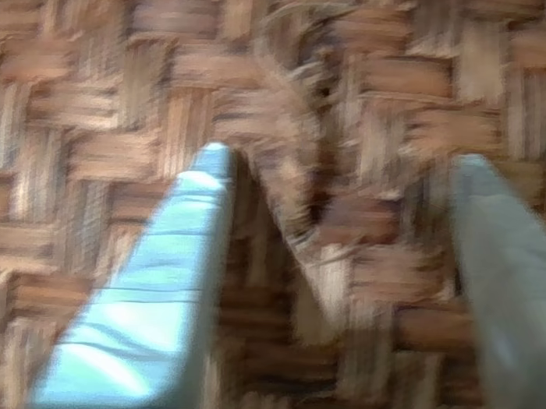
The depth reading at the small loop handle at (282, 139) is 14.1 centimetres.
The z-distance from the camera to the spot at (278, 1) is 14.2 centimetres.
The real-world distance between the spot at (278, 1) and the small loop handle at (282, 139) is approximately 3.9 centimetres.
